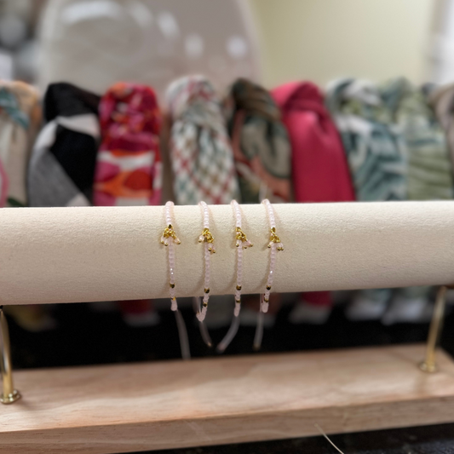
| the gold metal post @ (434,331) range from camera | 38.5 centimeters |
| range to the beaded bracelet @ (169,244) | 31.0 centimeters |
| point (412,166)/point (287,209) farther from lens | point (412,166) |
| the knotted headband @ (200,144) camera range | 43.7 centimeters |
| point (330,181) range from camera | 44.9 centimeters |
| depth to point (155,346) | 43.6 centimeters |
| Euclidean distance the beaded bracelet @ (169,244) to the gold metal post @ (434,331) | 20.7 centimeters |
| est. distance point (412,166) to the knotted headband @ (200,144) | 18.5 centimeters |
